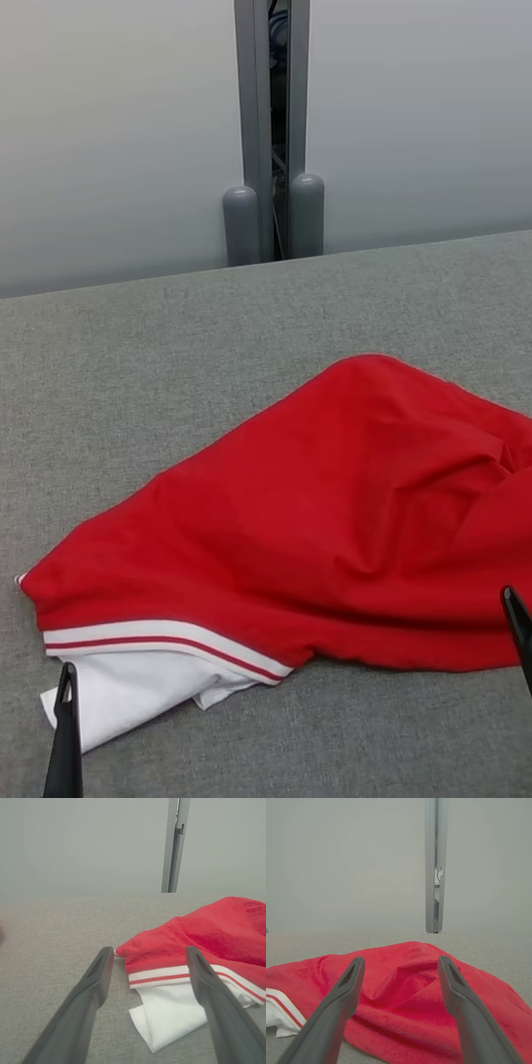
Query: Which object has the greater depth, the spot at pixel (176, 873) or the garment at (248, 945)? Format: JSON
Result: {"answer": "spot at pixel (176, 873)"}
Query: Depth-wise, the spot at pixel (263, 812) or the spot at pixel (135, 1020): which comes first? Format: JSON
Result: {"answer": "spot at pixel (135, 1020)"}
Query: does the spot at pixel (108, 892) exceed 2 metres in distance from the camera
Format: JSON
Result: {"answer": false}
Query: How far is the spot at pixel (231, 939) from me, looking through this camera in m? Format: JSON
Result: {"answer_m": 0.216}
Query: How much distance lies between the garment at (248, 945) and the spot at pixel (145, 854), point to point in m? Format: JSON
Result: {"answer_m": 0.587}
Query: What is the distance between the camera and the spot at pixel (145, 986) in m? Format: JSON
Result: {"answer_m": 0.185}
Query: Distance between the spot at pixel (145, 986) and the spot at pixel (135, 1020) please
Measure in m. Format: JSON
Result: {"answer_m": 0.035}
